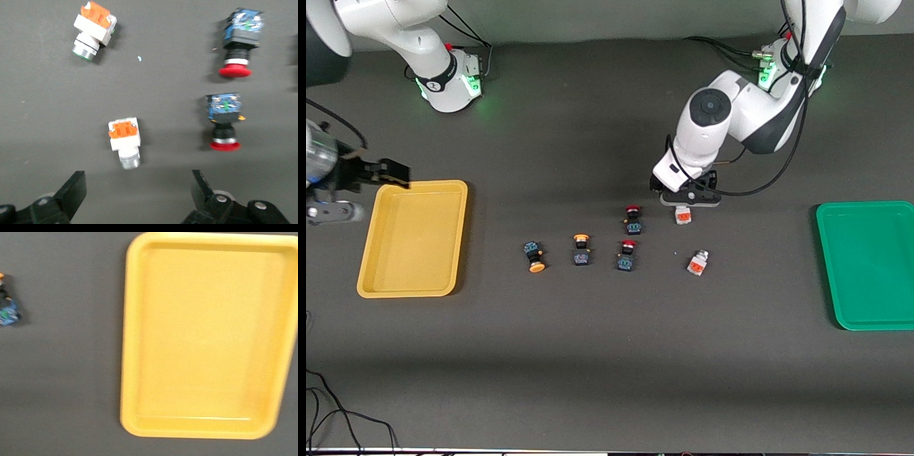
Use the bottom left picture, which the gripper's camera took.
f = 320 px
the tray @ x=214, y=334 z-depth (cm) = 52.1
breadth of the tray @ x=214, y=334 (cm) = 26.9
